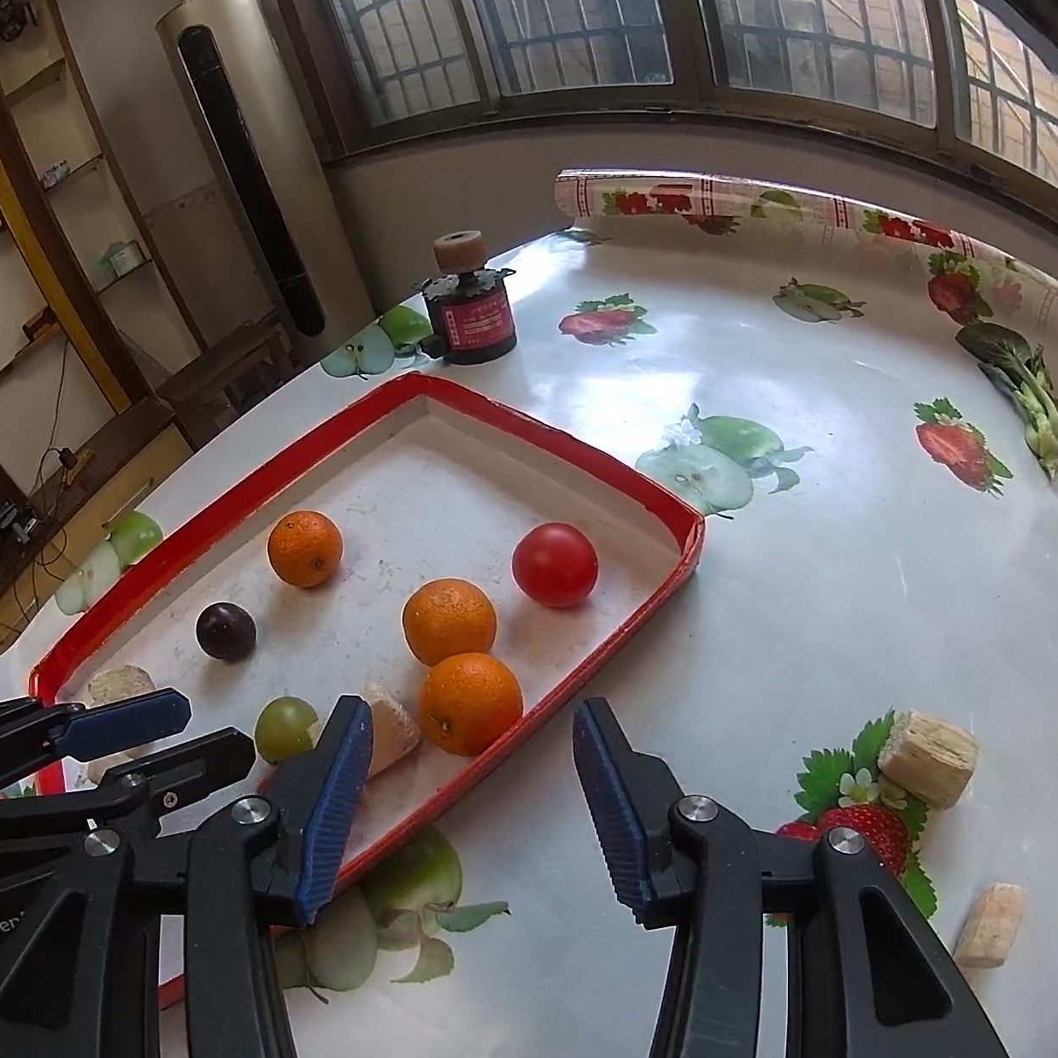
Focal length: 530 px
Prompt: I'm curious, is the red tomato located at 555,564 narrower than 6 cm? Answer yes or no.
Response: yes

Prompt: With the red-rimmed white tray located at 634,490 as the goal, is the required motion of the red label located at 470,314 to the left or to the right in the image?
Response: right

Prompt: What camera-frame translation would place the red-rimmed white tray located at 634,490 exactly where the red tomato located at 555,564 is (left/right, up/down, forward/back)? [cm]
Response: 3.7 left, 3.2 down, 1.8 back

